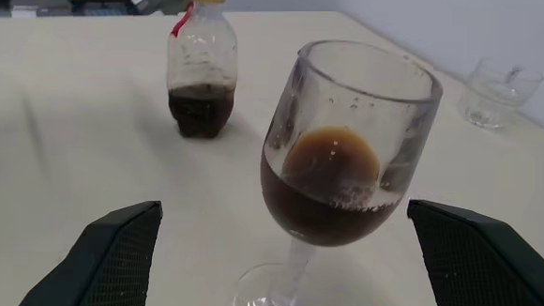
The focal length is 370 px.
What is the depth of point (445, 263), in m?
0.086
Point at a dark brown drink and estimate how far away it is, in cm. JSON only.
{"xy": [321, 194], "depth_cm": 15.4}
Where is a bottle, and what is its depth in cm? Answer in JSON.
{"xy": [202, 44], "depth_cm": 34.8}
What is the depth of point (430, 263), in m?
0.093
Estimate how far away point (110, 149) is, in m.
0.372
